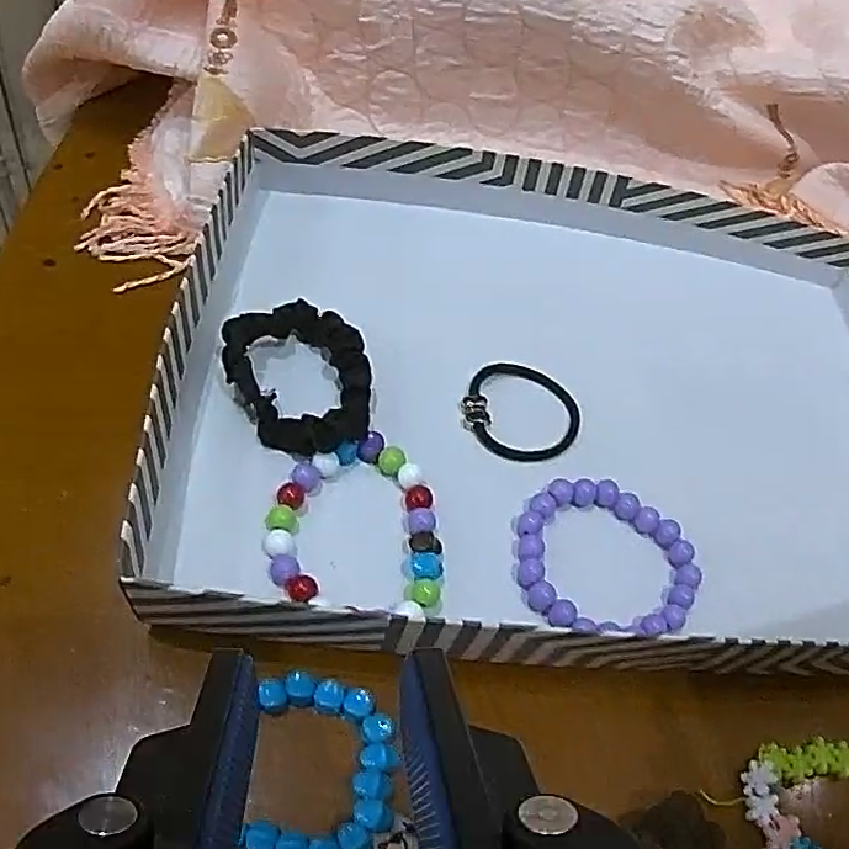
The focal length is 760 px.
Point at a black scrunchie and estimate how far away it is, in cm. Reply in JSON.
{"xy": [320, 330], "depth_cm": 28.9}
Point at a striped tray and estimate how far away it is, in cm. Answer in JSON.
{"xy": [773, 436], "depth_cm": 28.8}
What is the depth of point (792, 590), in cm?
25.0
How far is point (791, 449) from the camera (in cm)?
28.6
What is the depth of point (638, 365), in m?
0.304
